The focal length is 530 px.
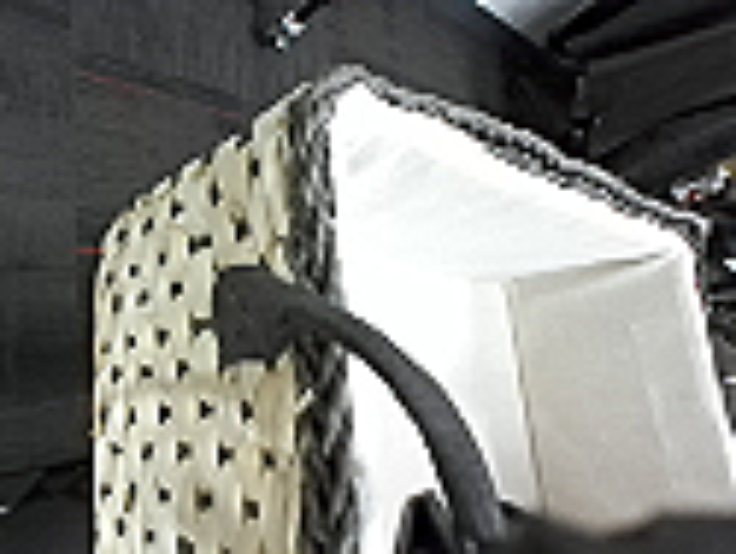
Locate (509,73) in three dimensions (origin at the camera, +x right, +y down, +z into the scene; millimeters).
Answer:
(565, -814, 2157)

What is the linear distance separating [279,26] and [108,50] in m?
0.39

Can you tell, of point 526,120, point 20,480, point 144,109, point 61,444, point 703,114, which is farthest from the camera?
point 526,120

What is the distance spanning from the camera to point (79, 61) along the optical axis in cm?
93.7

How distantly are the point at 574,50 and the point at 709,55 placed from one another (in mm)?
390

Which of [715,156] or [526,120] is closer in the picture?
[715,156]

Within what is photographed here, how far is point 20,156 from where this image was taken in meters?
0.84

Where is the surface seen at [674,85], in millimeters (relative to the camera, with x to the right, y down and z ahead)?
(806, -504, 1424)

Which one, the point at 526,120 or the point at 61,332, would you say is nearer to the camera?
the point at 61,332

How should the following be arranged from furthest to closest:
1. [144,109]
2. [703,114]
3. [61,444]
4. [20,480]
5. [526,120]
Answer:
1. [526,120]
2. [703,114]
3. [144,109]
4. [61,444]
5. [20,480]

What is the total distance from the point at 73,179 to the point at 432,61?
126.4 cm

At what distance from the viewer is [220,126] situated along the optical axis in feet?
3.69

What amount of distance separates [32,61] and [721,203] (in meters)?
1.75

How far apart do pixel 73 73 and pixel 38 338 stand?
0.47 meters

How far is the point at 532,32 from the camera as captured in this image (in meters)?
2.02

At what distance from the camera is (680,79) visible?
141.9cm

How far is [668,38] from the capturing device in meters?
1.48

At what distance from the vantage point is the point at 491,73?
2.05 m

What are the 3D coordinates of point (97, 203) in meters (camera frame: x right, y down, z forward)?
(-0.472, -0.128, 0.908)

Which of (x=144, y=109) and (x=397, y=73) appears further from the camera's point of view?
(x=397, y=73)

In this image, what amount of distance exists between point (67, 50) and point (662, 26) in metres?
1.49

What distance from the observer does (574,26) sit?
1.72 meters

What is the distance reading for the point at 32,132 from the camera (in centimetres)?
85.8
